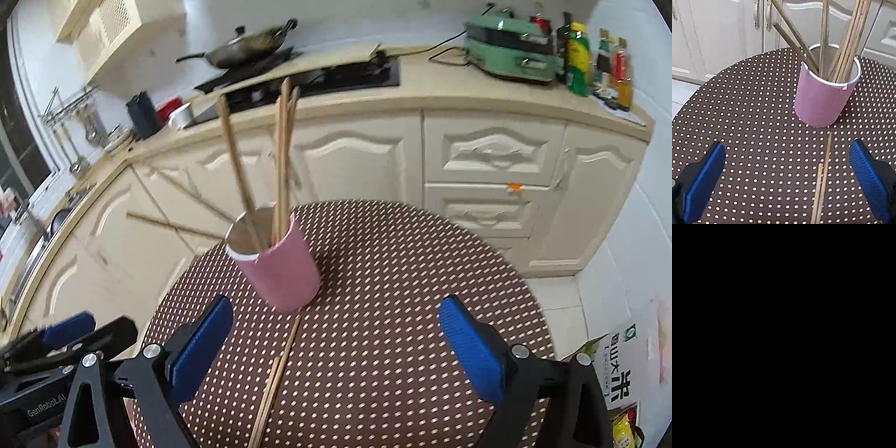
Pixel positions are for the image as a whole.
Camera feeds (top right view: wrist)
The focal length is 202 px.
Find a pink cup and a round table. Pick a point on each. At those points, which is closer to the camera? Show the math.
Pink cup: at (825, 91), depth ≈ 24.7 cm
Round table: at (753, 117), depth ≈ 31.9 cm
Compare the depths: 24.7 < 31.9
Closer to the camera: pink cup
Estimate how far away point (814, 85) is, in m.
0.249
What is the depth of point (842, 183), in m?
0.263
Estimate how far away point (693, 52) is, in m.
0.937
